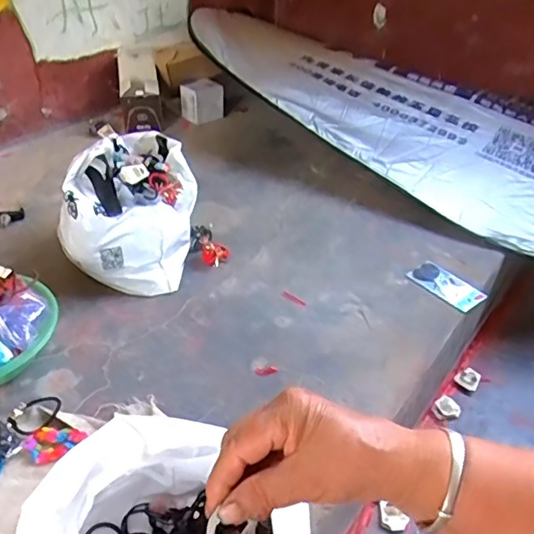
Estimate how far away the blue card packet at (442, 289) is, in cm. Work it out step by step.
Endpoints: (415, 268), (477, 305)
Physical span ≈ 13.7 cm
Span in the image = √((477 - 415)² + (305 - 268)²) = 72 px
Focal length ≈ 530 px
Distance from the camera = focal length × physical span / span in the image = 530 × 13.7 / 72 = 100.8 cm
